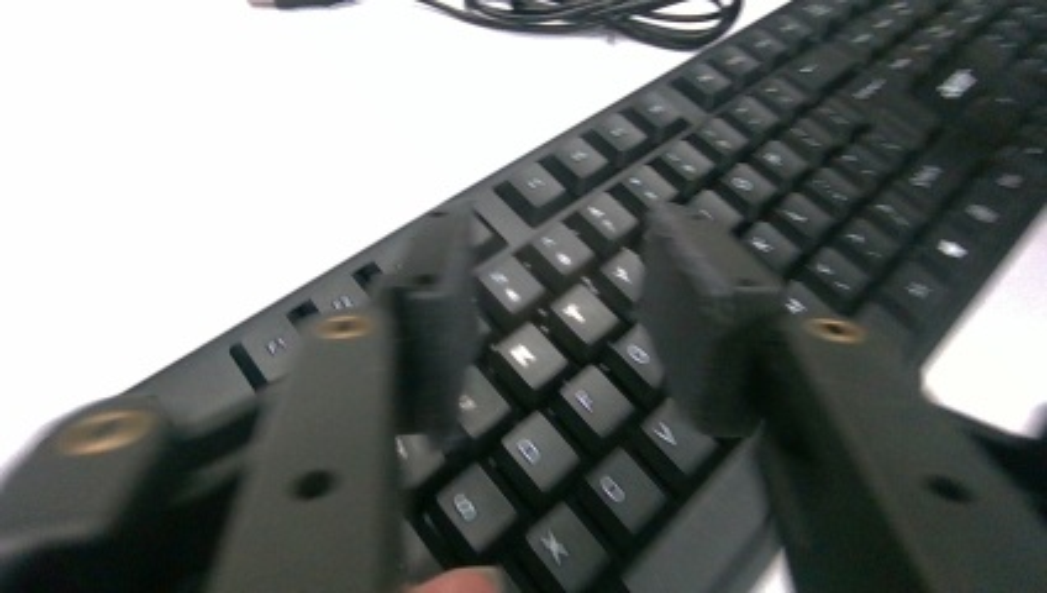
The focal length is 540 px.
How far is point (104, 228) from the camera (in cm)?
16.4
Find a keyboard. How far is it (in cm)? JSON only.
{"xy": [845, 132], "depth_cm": 19.0}
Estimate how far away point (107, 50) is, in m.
0.21
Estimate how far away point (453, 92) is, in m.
0.21
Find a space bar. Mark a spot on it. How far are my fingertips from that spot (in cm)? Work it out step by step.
Where the fingertips would meet: pixel (547, 273), depth ≈ 10.8 cm
Space bar: pixel (724, 512), depth ≈ 12.3 cm
Ahead = object depth − fingertip depth = 12.3 − 10.8 = 1.5 cm
Right of the fingertips ≈ 4.2 cm
Down from the fingertips ≈ 5.5 cm
Distance = √(ahead² + right² + down²) = √(1.5² + 4.2² + 5.5²) = 7.1 cm
